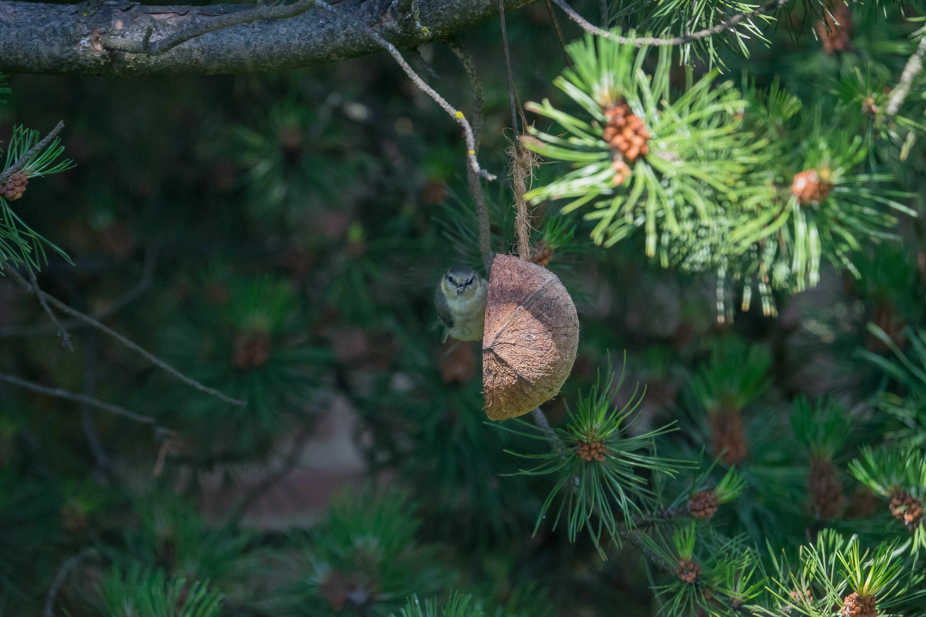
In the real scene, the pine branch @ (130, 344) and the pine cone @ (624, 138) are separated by 0.47 metres, point to point.
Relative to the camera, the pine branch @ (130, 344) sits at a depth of 0.79 metres.
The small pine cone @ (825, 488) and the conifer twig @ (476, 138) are 0.45 metres apart.
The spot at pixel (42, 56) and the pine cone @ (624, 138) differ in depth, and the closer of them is the pine cone @ (624, 138).
